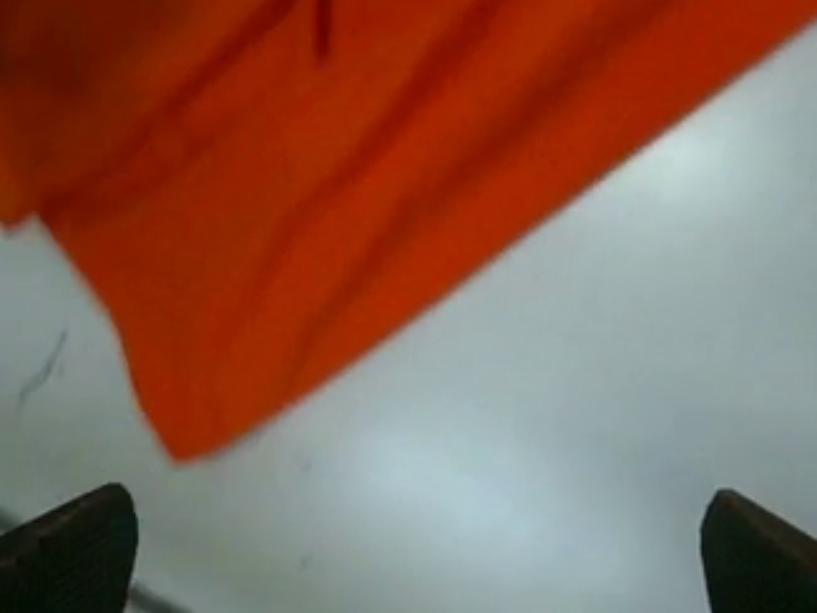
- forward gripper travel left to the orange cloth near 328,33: 22.9 centimeters
